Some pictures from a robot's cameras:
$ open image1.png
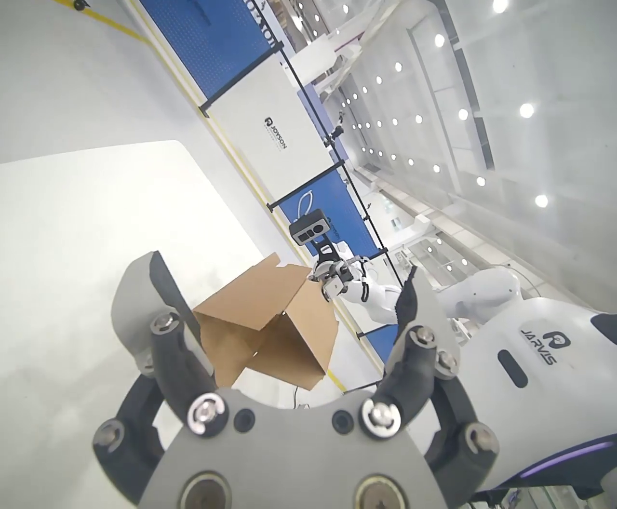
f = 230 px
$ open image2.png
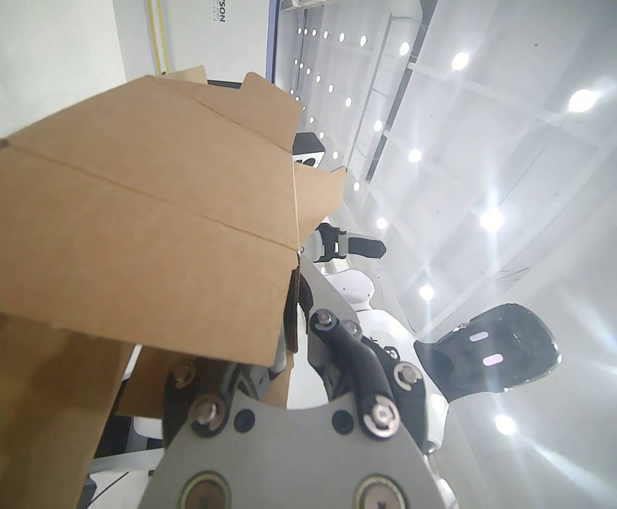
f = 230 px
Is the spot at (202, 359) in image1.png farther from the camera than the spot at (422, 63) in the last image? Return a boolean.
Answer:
false
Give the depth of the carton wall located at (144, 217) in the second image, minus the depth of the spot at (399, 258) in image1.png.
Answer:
-20.5 feet
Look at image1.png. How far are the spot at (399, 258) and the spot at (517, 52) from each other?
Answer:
15.0 feet
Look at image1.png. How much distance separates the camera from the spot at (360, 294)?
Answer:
1.5 feet
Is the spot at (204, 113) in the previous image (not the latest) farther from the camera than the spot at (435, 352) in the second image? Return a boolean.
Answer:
true
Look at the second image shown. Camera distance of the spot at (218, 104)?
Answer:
0.3 feet
